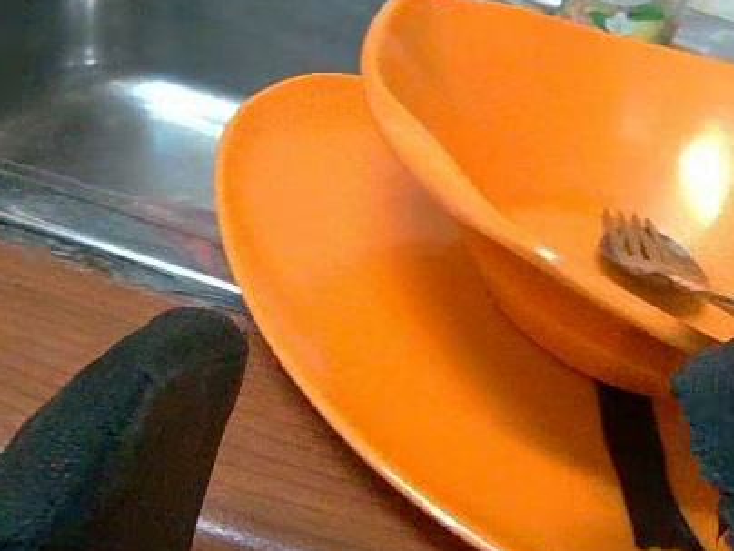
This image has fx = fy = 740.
(1) Could you work out the distance between pixel <329, 179> and pixel <68, 357>?
[1] 1.8 inches
[2] 7.8 inches
[3] 3.8 inches
Solution: [3]
(2) Could you estimate how far pixel <684, 379> is from the camera?
[1] 0.4 inches
[2] 1.7 inches
[3] 0.8 inches
[4] 3.8 inches
Solution: [4]
(3) What is the depth value of pixel <8, 110>?
[1] 21.3 inches
[2] 11.8 inches
Solution: [1]
(4) What's the spatial distance between pixel <144, 208> and pixel <8, 110>?
[1] 4.8 inches
[2] 14.8 inches
[3] 26.0 inches
[4] 8.4 inches
Solution: [2]
(5) What's the range from the camera to pixel <718, 226>?
[1] 21.6 inches
[2] 10.1 inches
Solution: [2]
(6) If you stretched a string from pixel <718, 226> straight to pixel <182, 340>, how long would it be?
[1] 5.7 inches
[2] 8.9 inches
Solution: [2]
(7) Say the depth of pixel <68, 357>.
[1] 10.9 inches
[2] 7.1 inches
Solution: [2]
(8) How far into the scene is pixel <329, 179>, counting from the camera?
[1] 40.2 inches
[2] 9.4 inches
[3] 19.4 inches
Solution: [2]
